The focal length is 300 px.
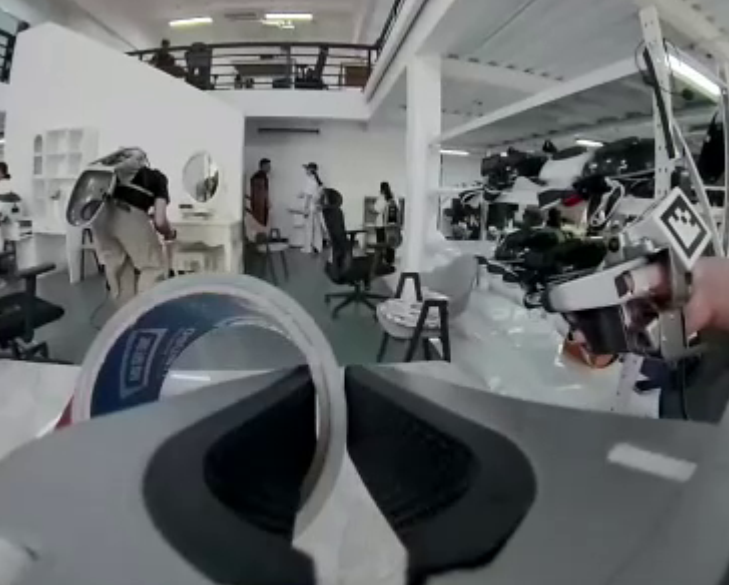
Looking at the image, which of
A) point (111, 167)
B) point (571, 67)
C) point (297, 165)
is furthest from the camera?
point (297, 165)

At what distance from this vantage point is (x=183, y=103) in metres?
2.744

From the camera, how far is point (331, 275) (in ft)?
8.971

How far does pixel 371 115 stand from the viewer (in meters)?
4.224

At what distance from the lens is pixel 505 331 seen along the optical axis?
6.474 ft

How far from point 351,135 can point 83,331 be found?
4.648m

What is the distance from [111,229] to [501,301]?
10.101 feet

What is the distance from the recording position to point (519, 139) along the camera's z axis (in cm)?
199.3

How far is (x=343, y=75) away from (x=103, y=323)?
5.005 meters

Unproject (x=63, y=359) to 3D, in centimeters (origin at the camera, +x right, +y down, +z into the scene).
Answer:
(-204.9, 60.2, 156.0)

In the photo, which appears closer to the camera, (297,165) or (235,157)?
(235,157)

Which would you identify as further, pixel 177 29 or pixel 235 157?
pixel 177 29

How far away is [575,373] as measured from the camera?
4.612 ft

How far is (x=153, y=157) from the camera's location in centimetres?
284.7

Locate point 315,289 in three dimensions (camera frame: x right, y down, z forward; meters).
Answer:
(-0.565, -0.027, 3.499)

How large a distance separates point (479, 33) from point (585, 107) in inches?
70.43

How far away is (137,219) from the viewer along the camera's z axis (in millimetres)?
1767

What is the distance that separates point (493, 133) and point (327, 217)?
1.521 meters

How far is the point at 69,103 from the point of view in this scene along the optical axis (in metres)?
2.305

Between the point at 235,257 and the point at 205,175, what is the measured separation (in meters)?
1.086

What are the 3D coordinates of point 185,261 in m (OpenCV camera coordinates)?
(-2.061, -0.289, 3.129)

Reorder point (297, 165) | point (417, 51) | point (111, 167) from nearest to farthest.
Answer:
point (111, 167) → point (417, 51) → point (297, 165)

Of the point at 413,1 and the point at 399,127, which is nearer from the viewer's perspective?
the point at 413,1
